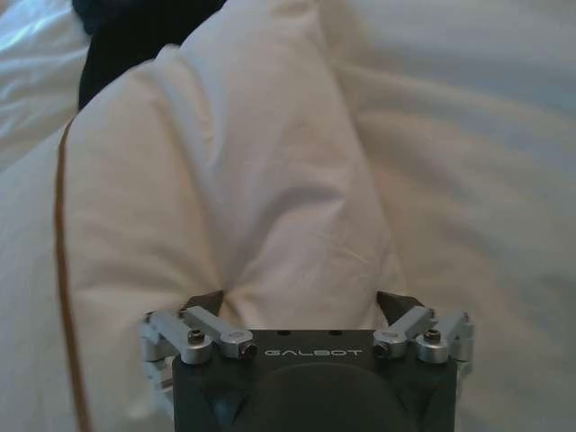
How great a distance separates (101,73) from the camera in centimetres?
43.5
